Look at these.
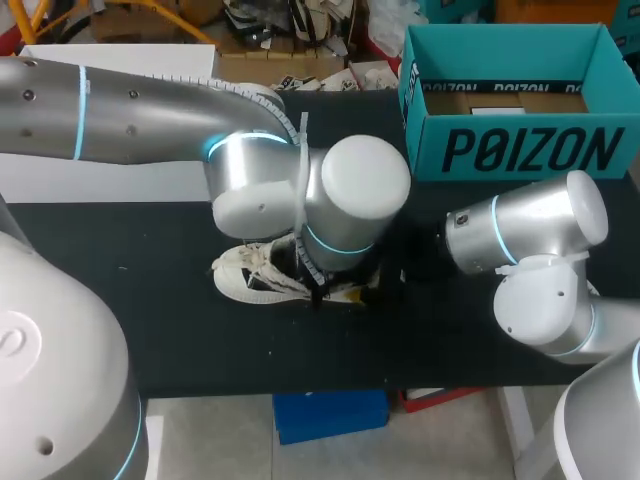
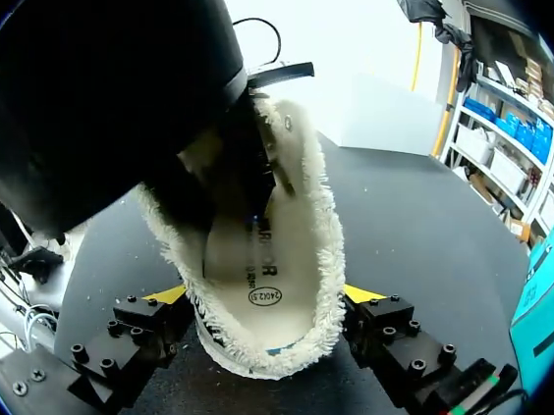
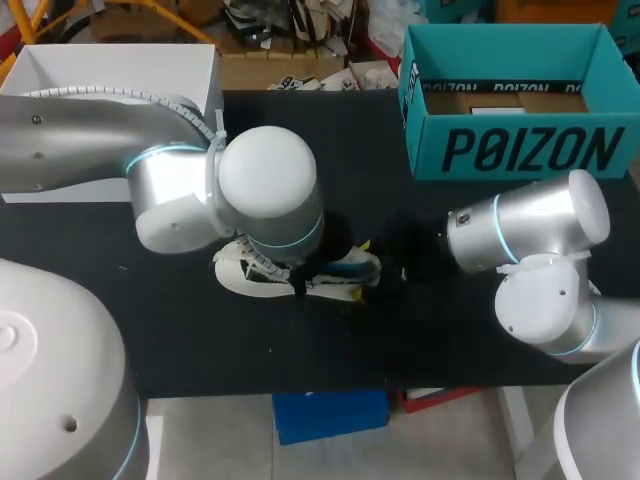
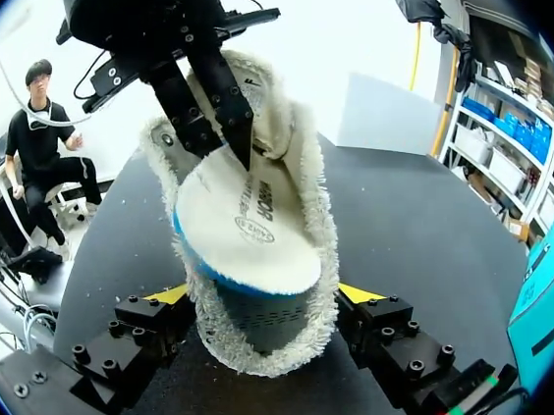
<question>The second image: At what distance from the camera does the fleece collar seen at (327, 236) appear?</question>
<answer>Maybe 9.2 cm.</answer>
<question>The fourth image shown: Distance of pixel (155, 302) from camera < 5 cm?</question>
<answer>nope</answer>
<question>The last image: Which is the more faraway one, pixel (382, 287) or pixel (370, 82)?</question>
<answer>That would be pixel (370, 82).</answer>
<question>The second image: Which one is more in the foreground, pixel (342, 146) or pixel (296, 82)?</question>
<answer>Pixel (342, 146) sits closer.</answer>
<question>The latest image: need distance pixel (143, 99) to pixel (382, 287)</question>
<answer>It comes to 169.0 cm.</answer>
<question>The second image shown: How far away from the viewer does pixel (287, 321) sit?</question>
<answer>It's 9.0 cm away.</answer>
